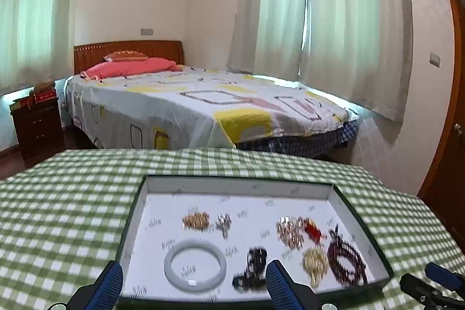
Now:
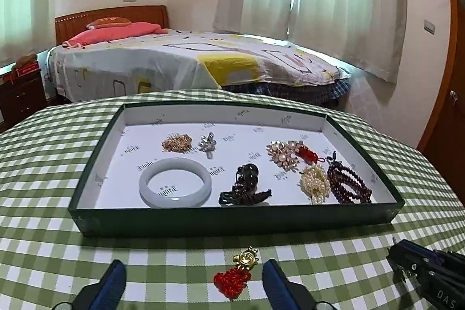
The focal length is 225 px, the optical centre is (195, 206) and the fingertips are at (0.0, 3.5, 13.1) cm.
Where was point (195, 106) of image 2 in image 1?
[212, 180]
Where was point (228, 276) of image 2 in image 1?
out of view
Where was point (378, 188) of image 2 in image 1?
[374, 260]
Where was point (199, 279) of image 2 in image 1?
out of view
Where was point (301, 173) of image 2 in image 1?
[304, 255]
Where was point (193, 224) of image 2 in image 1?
[210, 307]
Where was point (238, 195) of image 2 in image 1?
[248, 279]
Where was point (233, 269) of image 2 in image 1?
out of view
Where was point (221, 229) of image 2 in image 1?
out of view
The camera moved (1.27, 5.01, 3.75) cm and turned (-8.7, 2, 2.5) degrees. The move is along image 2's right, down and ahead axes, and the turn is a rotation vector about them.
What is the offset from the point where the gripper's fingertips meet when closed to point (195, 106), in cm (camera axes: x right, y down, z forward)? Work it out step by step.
Match in image 1: (212, 180)
Lens distortion: too large to triangulate
Estimated depth ≈ 30.1 cm
Right of the camera ≈ 0.1 cm
Down from the camera ≈ -14.3 cm
From the fingertips = (right, down, depth) - fingertips = (0.1, -14.3, 30.1) - (0.0, 3.5, 13.1) = (0.1, -17.8, 17.0) cm
If I closed now, would that point be between the fingertips? no
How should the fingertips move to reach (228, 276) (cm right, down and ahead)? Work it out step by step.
Match in image 1: out of view, so can't triangulate
Estimated depth ≈ 14.7 cm
Right of the camera ≈ 2.2 cm
Down from the camera ≈ 4.8 cm
From the fingertips = (right, down, depth) - fingertips = (2.2, 4.8, 14.7) - (0.0, 3.5, 13.1) = (2.2, 1.3, 1.6) cm
If I closed now, would that point be between the fingertips? maybe
